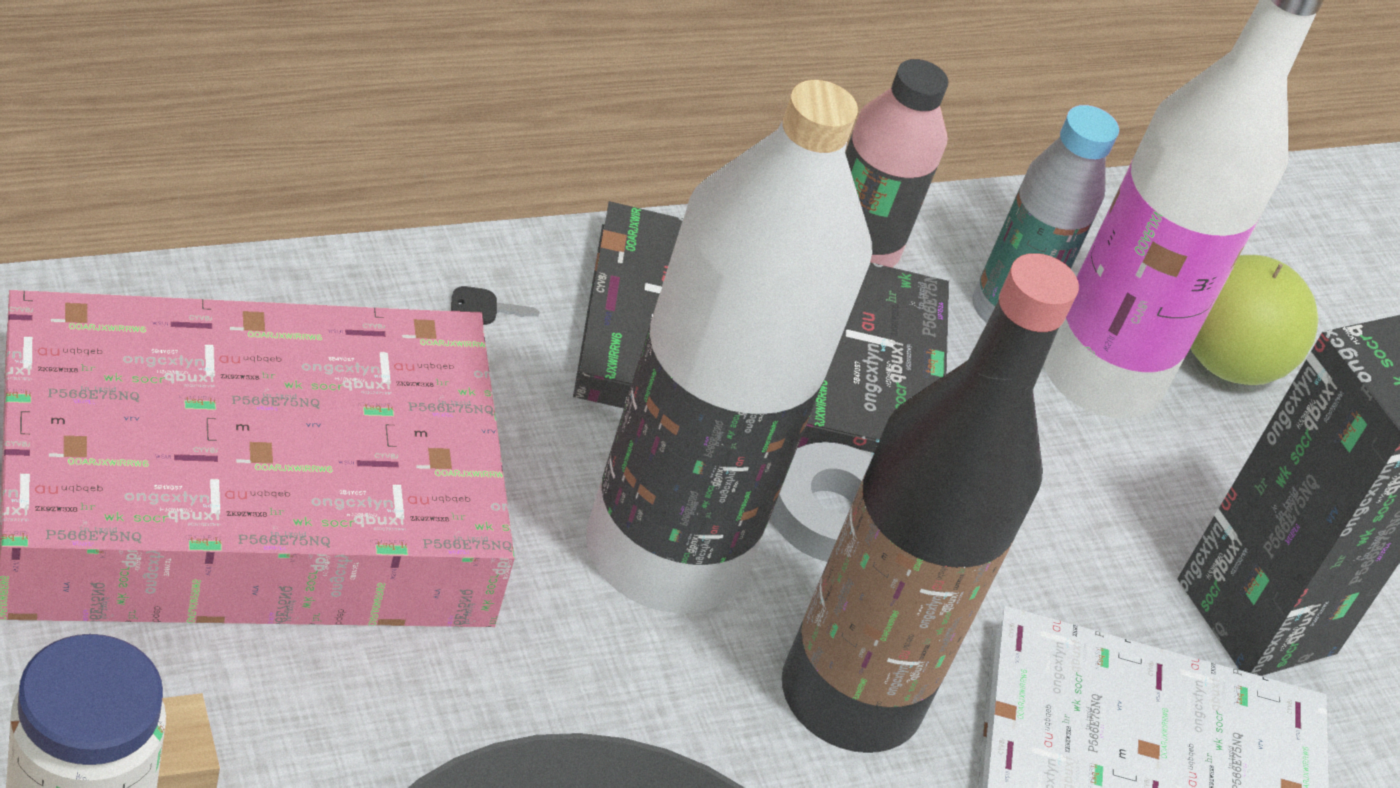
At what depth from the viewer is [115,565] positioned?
3.935ft

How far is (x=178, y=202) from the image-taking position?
2.375m

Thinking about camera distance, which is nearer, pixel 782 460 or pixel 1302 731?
pixel 782 460

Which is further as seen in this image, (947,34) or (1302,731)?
(947,34)

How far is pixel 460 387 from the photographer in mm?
1308

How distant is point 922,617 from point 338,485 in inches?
11.39

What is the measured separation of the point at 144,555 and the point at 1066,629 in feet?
1.562

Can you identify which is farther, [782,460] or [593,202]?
[593,202]

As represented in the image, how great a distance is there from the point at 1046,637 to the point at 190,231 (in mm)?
1237

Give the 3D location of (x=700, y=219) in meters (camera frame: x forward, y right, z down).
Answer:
(1.161, 0.000, -0.079)

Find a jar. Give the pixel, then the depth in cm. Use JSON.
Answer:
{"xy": [87, 717], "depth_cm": 101.3}

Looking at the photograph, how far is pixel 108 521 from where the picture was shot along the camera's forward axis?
1200 mm

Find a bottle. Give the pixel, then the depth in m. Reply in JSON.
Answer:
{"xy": [898, 155], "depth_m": 1.457}

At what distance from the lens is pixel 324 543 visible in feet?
4.004

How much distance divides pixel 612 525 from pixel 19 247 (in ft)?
3.807

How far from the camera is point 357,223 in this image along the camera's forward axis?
241.1 centimetres

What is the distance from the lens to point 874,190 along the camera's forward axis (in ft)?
4.849

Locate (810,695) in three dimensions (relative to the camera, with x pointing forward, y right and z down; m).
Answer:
(1.271, 0.055, 0.149)

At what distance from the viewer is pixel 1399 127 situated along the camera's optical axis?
2.900 meters
